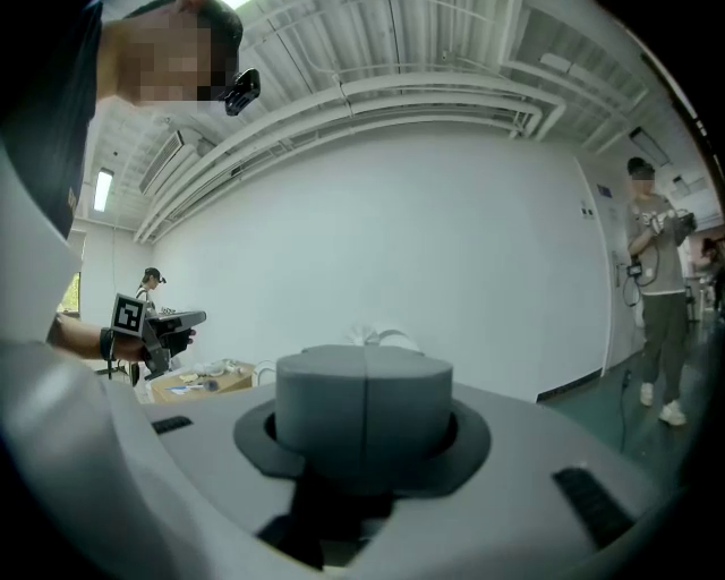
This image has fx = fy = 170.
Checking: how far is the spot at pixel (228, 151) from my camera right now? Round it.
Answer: Maybe 1.23 m.
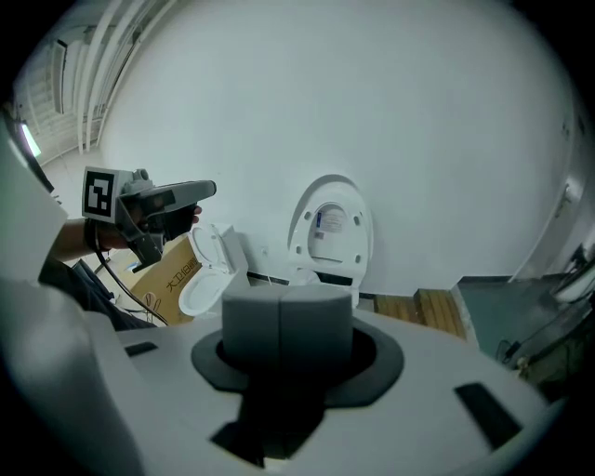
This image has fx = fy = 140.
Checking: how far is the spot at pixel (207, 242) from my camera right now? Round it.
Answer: Maybe 0.85 m.
